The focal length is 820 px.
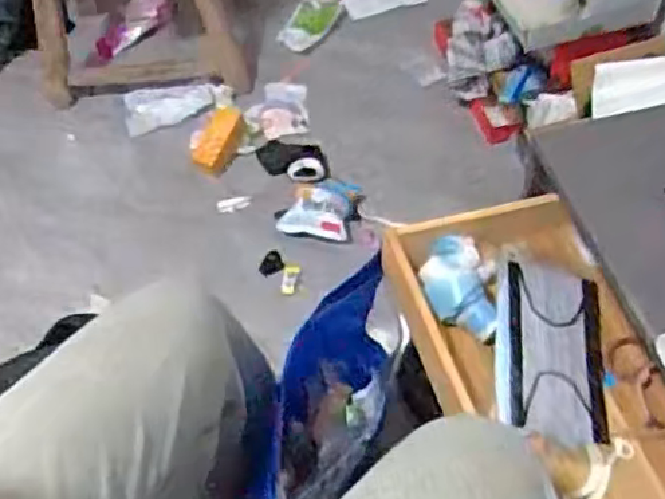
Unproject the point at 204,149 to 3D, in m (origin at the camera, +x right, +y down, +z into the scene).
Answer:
(-0.214, -0.167, 1.370)

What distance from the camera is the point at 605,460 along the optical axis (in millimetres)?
718

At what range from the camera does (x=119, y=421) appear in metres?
0.54

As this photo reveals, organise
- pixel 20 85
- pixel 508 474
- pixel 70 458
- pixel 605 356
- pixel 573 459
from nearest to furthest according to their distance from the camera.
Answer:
1. pixel 508 474
2. pixel 70 458
3. pixel 573 459
4. pixel 605 356
5. pixel 20 85

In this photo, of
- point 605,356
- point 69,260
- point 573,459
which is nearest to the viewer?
point 573,459

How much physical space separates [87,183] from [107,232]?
0.404 ft

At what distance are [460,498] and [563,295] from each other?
363 millimetres

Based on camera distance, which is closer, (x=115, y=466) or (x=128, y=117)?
(x=115, y=466)

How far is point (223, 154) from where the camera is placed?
1.36 meters

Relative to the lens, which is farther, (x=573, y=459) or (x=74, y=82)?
(x=74, y=82)

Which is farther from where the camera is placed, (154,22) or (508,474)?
(154,22)

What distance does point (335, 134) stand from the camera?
53.86 inches

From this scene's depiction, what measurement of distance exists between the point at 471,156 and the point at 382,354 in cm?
50.0

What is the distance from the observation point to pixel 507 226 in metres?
0.83

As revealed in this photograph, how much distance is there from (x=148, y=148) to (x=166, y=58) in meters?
0.22

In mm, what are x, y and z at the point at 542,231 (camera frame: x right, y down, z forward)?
(209, -18, 830)

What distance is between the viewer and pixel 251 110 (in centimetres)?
142.9

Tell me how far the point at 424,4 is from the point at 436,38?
12.7 centimetres

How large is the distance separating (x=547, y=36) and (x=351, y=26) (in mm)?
426

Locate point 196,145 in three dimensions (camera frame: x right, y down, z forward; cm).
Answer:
(-22.8, -17.5, 137.5)

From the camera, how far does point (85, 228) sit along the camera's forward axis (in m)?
1.26

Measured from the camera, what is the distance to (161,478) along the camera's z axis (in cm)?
55.9

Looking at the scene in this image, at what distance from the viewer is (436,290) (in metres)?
0.78
